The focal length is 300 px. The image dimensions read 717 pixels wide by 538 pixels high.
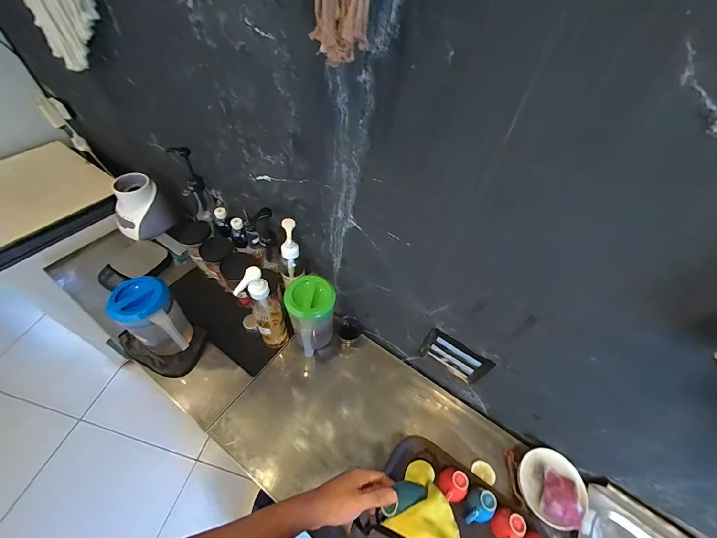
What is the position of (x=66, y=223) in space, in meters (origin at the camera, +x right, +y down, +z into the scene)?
(-0.989, -0.155, 1.023)

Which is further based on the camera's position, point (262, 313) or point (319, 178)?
point (262, 313)

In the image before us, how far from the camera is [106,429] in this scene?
1.369 meters

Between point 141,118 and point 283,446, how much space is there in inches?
39.46

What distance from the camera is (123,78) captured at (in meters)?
0.788

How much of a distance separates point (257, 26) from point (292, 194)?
31.1 cm

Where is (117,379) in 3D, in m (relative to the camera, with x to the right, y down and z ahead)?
(-1.171, 0.534, 1.467)

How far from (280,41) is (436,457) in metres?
0.929

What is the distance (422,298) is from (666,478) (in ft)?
1.801

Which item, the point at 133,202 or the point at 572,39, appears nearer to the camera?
the point at 572,39

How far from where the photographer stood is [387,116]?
16.76 inches

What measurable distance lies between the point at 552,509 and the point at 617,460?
17.1 cm

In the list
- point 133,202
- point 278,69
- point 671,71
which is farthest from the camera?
point 133,202

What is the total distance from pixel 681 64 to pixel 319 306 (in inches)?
26.16

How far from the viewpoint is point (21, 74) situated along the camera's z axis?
1143mm

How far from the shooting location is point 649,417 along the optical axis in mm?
503

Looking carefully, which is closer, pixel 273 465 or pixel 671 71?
pixel 671 71

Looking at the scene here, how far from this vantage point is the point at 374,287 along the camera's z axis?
75.5 cm

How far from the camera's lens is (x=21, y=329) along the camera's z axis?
163.3 cm

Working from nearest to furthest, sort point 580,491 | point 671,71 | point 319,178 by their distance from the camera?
point 671,71 < point 319,178 < point 580,491

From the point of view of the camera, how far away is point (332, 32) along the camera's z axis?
1.113 feet

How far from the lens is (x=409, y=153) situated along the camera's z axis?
0.442 meters

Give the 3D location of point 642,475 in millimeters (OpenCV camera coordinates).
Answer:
(558, 404, 591)
